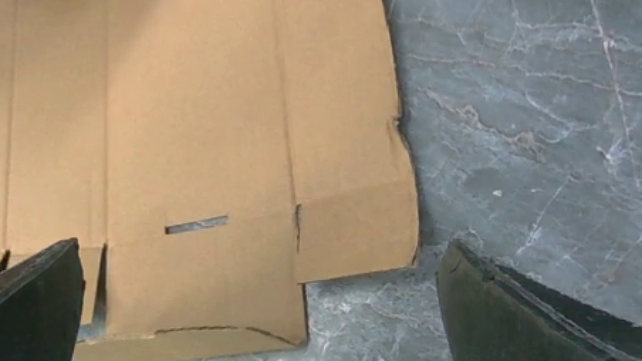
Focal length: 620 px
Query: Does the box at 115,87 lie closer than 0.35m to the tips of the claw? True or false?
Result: True
